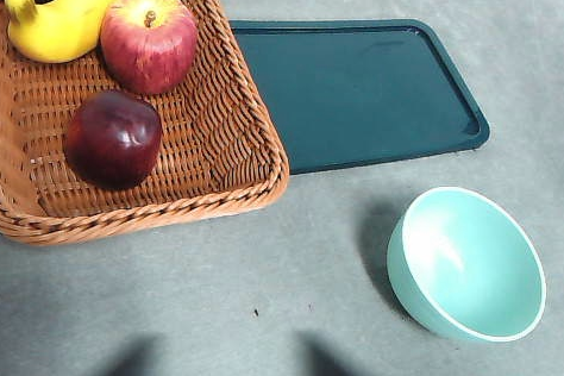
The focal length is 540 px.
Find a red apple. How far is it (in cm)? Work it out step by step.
Pixel: (150, 26)
Opposite edges: (100, 38), (196, 38)
Size in pixels = 196 − 100 = 96 px
True size ≈ 6.8 cm
Distance from the camera = focal length × true size ÷ size in pixels = 540 × 6.8 ÷ 96 = 38.2 cm
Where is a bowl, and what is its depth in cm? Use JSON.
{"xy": [464, 269], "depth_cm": 46.1}
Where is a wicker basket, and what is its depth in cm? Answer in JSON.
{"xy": [221, 165], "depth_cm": 40.8}
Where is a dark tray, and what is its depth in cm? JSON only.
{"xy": [358, 92], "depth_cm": 51.8}
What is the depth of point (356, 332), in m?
0.40
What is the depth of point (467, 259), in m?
0.46
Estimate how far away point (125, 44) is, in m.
0.37
